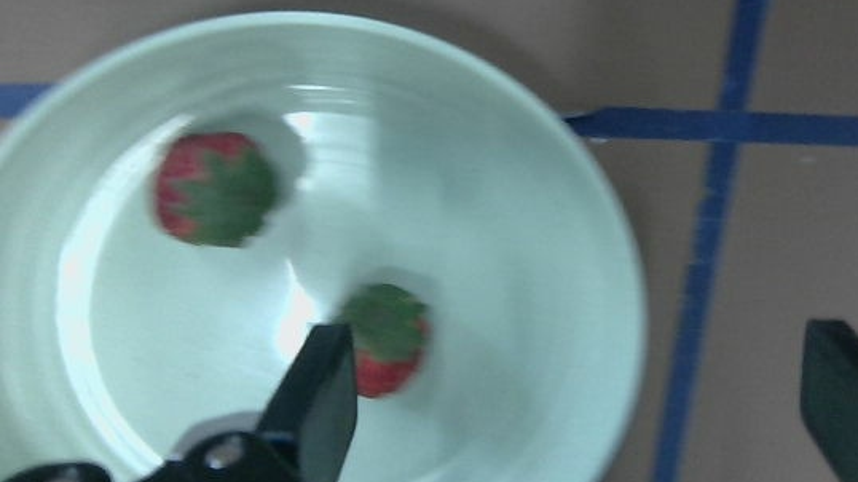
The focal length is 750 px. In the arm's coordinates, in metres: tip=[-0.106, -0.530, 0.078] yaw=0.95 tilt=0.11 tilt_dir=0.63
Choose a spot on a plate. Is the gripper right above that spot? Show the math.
Plate: at (437, 184)
Going straight down, the gripper lands at: (544, 238)
Error right in the image ≈ -0.030 m
Error up in the image ≈ 0.016 m
Image right, in the arm's axes = (cos(yaw), sin(yaw)) = (cos(0.95), sin(0.95)) = (0.582, 0.813)
Image up, in the arm's axes = (-sin(yaw), cos(yaw)) = (-0.813, 0.582)
Move = error right × image right + error up × image up = -0.030 × (0.582, 0.813) + 0.016 × (-0.813, 0.582) = (-0.030, -0.015) m
Goal = tip + move = (-0.106, -0.530) + (-0.030, -0.015) = (-0.136, -0.545) m
Distance to move = √((-0.030)² + (-0.015)²) = 0.034 m
Lined up (within 0.02 m)? 0.034 ≥ 0.02, so no
